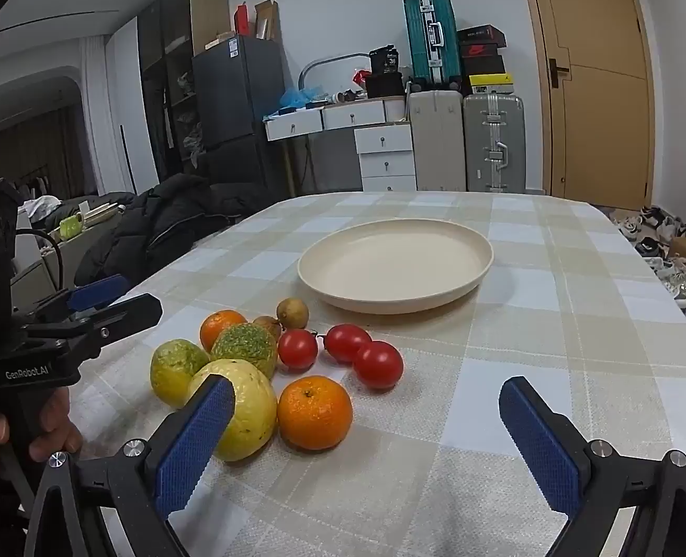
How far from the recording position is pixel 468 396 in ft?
0.597

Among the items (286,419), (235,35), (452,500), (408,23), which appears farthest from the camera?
(235,35)

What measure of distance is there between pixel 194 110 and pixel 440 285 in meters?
2.770

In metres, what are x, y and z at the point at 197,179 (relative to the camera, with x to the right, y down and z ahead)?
(-0.517, -0.353, 1.018)

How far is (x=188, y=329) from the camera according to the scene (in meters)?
0.314

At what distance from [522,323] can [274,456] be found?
0.211 metres

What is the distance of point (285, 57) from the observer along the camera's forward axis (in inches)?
84.07

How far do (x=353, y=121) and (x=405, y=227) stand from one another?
65.10 inches

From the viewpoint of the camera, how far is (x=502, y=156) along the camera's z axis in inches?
56.55

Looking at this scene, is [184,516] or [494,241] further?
[494,241]

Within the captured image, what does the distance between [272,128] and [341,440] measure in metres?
2.230

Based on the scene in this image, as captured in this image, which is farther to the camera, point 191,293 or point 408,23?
point 408,23

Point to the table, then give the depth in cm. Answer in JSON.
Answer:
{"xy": [587, 348], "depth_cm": 18.8}

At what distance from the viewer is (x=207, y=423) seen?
0.088 meters

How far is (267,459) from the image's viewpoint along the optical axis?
0.165m

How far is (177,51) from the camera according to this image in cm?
198.7

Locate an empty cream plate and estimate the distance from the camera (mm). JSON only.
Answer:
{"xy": [394, 263], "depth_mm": 359}

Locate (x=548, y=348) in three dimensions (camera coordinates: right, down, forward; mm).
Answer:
(152, 51, 200)

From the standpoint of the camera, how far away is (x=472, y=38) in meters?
1.358
